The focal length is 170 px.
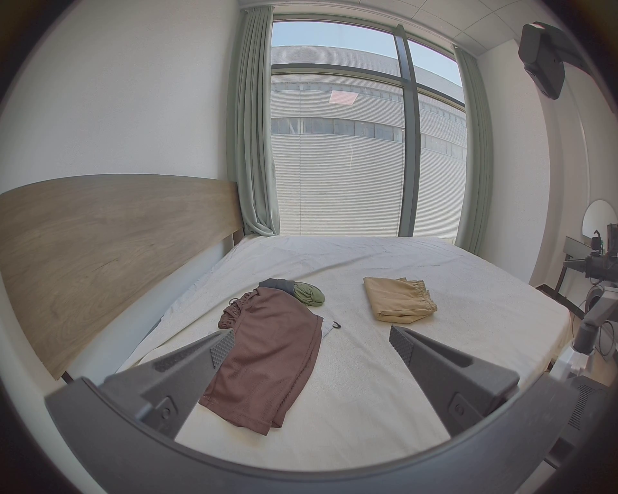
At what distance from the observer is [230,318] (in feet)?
1.423

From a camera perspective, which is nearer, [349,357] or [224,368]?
[224,368]

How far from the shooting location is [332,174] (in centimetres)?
146.3

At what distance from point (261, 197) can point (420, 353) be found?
1.417 metres

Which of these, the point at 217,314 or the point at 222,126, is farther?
the point at 222,126

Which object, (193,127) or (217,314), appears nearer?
(217,314)

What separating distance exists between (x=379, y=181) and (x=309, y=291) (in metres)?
1.411

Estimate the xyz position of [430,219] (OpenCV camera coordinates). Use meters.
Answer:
(1.321, -0.300, 1.545)

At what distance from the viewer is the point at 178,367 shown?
44 millimetres

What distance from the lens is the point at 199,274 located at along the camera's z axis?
799 mm

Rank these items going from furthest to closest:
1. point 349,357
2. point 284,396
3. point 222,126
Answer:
point 222,126 → point 349,357 → point 284,396

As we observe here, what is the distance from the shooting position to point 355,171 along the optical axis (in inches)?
57.84

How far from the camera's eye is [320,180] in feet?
4.823

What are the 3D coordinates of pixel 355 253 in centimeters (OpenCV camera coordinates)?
(30.5, 4.3, 105.9)

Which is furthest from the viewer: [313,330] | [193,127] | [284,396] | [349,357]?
[193,127]

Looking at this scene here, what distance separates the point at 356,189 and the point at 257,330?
4.903 feet

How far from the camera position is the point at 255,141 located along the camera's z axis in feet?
3.774

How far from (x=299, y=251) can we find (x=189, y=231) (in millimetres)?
658

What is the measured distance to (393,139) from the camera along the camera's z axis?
138.4 cm

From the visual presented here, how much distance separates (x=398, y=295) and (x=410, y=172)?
4.639ft

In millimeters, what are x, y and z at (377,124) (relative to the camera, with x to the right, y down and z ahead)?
(671, -1198, 1333)

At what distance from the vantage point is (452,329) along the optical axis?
407mm

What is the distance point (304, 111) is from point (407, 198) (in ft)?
4.276
